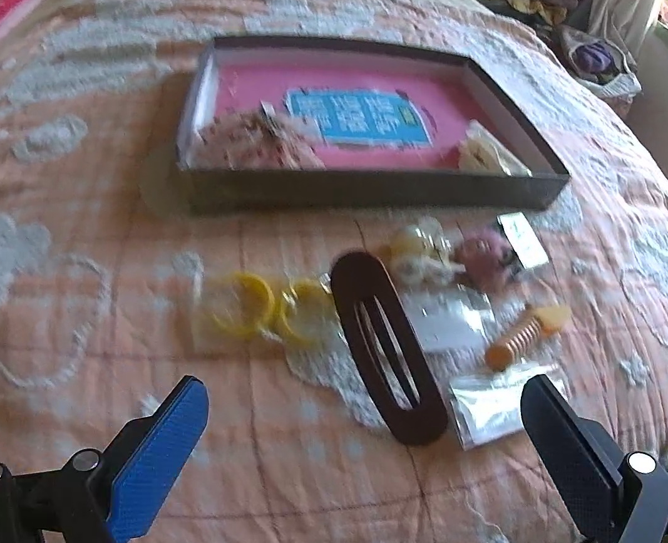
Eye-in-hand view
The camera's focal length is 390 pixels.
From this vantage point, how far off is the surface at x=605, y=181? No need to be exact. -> The camera is 0.36 meters from the surface at x=605, y=181.
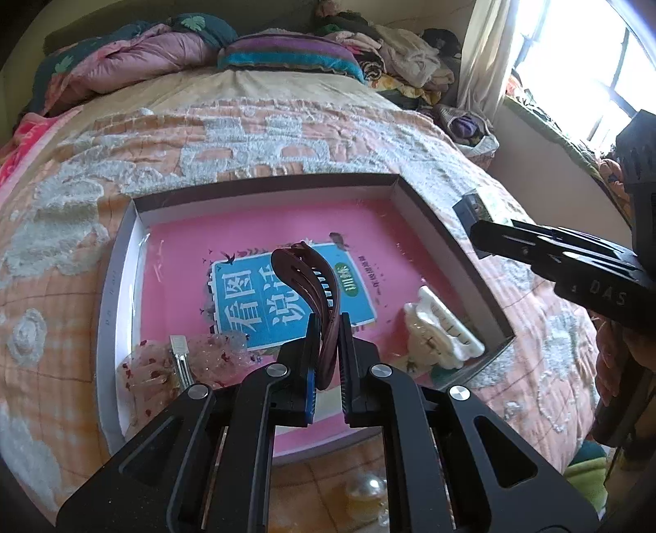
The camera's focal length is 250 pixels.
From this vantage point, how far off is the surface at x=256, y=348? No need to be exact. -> The camera is 0.17 meters from the surface at x=256, y=348.
